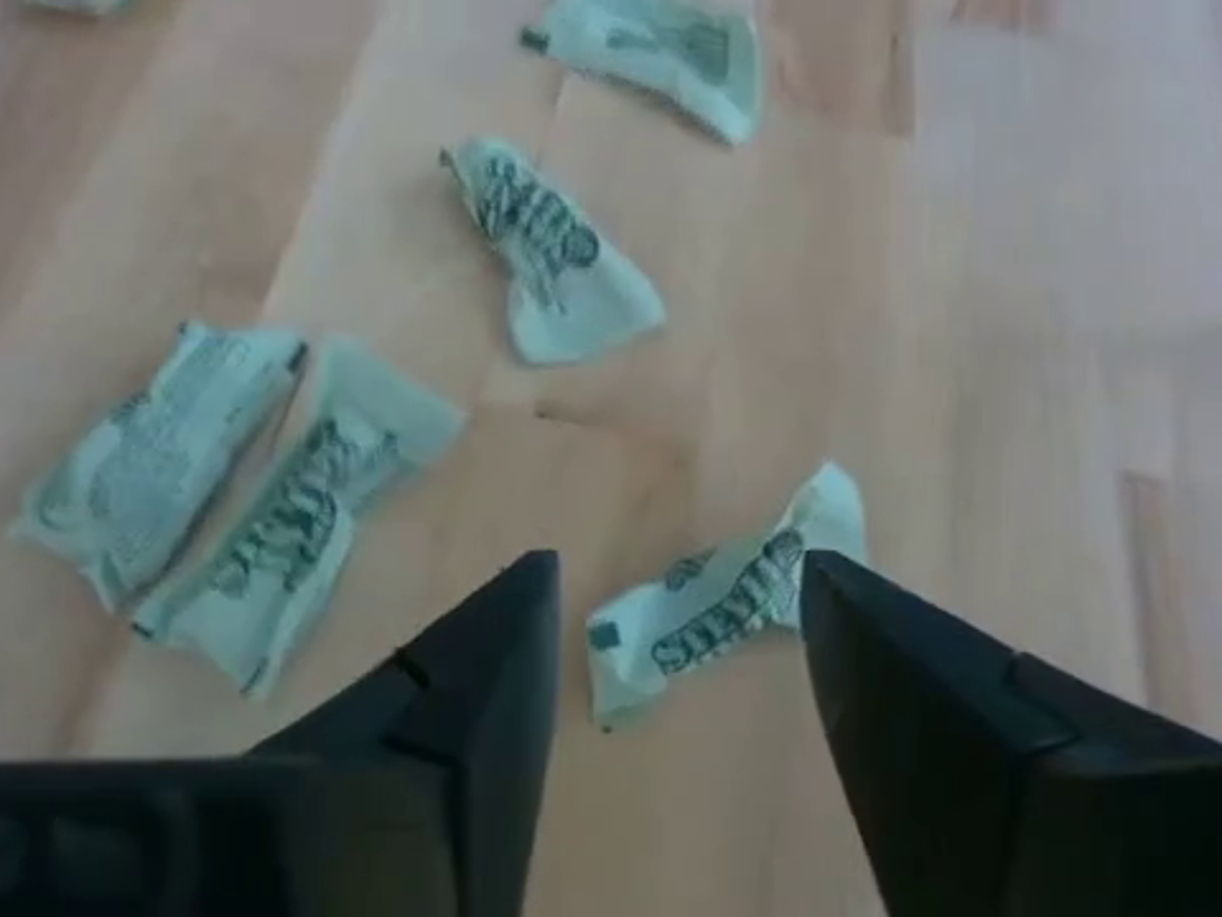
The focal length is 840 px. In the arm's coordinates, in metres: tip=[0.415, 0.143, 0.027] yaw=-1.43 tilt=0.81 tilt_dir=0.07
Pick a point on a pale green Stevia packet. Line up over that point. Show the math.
Pale green Stevia packet: pixel (113, 505)
Going straight down, the gripper lands at: (676, 644)
Gap right in the image ≈ -0.091 m
Gap up in the image ≈ 0.019 m
Image right, in the arm's axes = (cos(yaw), sin(yaw)) = (cos(-1.43), sin(-1.43)) = (0.140, -0.990)
Image up, in the arm's axes = (-sin(yaw), cos(yaw)) = (0.990, 0.140)
Move = gap right × image right + gap up × image up = -0.091 × (0.140, -0.990) + 0.019 × (0.990, 0.140) = (0.006, 0.093) m
Target = tip + move = (0.415, 0.143) + (0.006, 0.093) = (0.421, 0.236) m
Distance to move = √(0.006² + 0.093²) = 0.093 m
Lined up before the move (within 0.02 m)? 0.093 ≥ 0.02, so no
